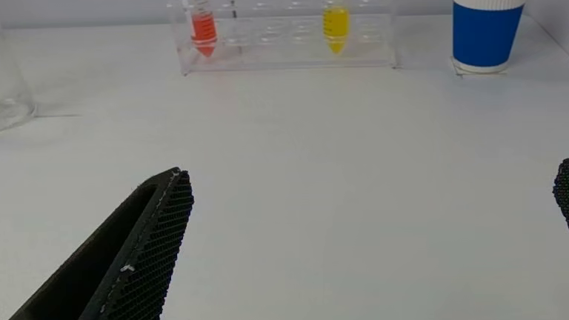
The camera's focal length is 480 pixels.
Give the depth of pixel (x=248, y=30) relative to the camera. Use cm.
Answer:
I'd say 64.9 cm.
Give the depth of pixel (x=246, y=43) relative to the camera. Use cm.
Answer:
60.5 cm, roughly.
Quick one: depth of pixel (x=236, y=284)? Use cm.
Answer:
Maybe 28.6 cm.
What depth does the camera see pixel (x=331, y=281) at? Use cm.
Answer:
Its depth is about 27.8 cm.
Estimate how far from the lens pixel (x=130, y=95) is. Use cm.
Answer:
Approximately 51.9 cm.
